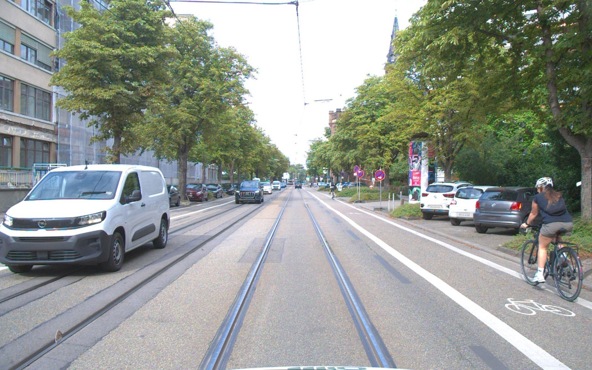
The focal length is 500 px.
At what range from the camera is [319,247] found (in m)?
11.8

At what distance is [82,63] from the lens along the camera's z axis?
21.7 metres

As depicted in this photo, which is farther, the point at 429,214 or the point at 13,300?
the point at 429,214

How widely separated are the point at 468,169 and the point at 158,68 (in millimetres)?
20522

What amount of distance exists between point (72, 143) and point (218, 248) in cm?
3838

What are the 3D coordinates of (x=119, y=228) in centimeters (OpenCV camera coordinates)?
(-310, 77, 851)

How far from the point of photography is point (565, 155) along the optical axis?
20895 mm

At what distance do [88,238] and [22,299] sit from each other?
2.02m

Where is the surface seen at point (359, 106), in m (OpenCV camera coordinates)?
(5.31, -6.46, 44.75)

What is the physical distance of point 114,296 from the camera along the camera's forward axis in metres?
6.71

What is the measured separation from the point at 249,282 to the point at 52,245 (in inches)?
138

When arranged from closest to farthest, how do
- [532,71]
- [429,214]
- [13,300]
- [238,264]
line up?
[13,300] → [238,264] → [532,71] → [429,214]

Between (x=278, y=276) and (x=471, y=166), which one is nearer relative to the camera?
(x=278, y=276)

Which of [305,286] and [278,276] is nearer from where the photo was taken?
[305,286]

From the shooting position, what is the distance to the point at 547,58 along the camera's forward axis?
45.5 feet

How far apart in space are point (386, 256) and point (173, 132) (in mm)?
25129

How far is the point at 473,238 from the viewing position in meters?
14.5

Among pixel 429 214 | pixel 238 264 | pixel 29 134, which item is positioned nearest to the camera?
pixel 238 264

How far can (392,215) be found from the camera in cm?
2429

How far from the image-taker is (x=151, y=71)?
2523 cm

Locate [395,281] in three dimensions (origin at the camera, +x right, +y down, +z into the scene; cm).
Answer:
(148, 148, 777)

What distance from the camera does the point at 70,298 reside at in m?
6.52

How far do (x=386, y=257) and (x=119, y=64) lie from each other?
1590 cm
